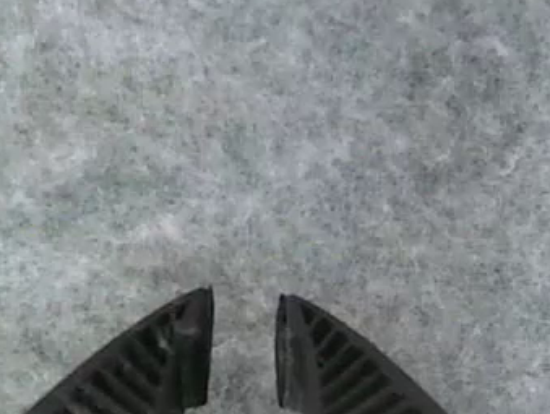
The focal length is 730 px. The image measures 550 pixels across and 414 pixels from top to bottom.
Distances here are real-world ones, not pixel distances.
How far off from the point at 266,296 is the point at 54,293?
0.040 m

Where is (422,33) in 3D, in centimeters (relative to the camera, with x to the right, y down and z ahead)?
(3.0, -3.5, 14.7)

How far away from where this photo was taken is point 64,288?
5.44 inches

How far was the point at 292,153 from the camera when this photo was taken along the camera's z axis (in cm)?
14.4

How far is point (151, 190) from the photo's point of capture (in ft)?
0.462

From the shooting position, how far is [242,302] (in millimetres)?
141

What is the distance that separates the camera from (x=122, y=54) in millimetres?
142

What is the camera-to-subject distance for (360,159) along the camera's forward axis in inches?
5.70

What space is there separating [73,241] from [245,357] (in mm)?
39

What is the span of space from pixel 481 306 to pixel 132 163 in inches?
2.92

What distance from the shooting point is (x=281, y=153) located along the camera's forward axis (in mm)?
143

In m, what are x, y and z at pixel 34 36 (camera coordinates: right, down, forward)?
(-0.046, -0.032, 0.140)

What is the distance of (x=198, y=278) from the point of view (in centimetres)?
14.1

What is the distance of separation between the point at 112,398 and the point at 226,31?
7.4 cm

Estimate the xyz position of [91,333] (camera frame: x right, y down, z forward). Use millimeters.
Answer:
(-34, 24, 138)

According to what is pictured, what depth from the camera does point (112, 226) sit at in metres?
0.140

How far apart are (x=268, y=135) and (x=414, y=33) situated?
3.6 cm
